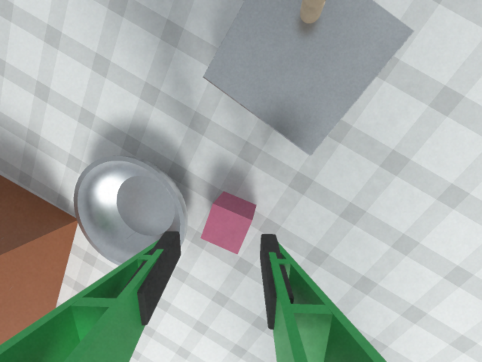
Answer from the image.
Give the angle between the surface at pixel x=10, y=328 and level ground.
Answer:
90°.
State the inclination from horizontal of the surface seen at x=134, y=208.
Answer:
0°.
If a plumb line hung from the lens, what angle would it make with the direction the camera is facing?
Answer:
17°.
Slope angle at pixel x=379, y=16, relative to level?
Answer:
0°.
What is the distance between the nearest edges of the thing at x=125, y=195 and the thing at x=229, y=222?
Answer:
1.2 cm.
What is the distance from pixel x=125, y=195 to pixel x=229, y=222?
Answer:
8.9 cm.
